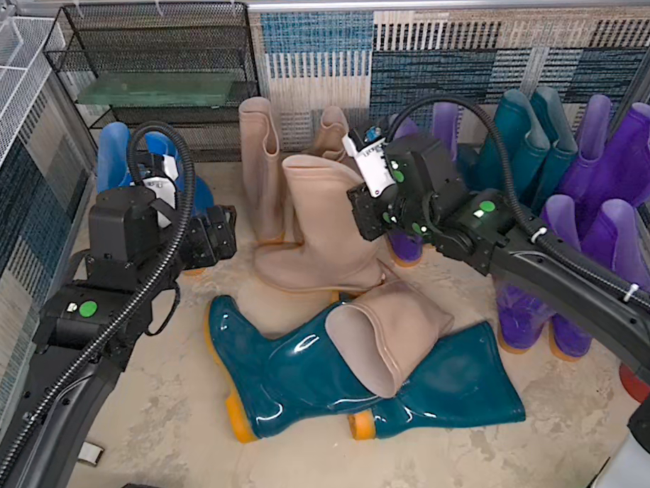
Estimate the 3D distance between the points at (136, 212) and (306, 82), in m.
0.68
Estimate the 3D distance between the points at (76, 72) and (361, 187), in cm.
72.2
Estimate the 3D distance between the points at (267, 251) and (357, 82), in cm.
41.1
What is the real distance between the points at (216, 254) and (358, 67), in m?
0.61
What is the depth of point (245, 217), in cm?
110.1
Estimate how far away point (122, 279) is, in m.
0.52
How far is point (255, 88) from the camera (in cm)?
109.0
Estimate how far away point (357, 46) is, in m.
1.07
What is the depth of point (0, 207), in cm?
92.3
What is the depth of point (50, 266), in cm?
109.2
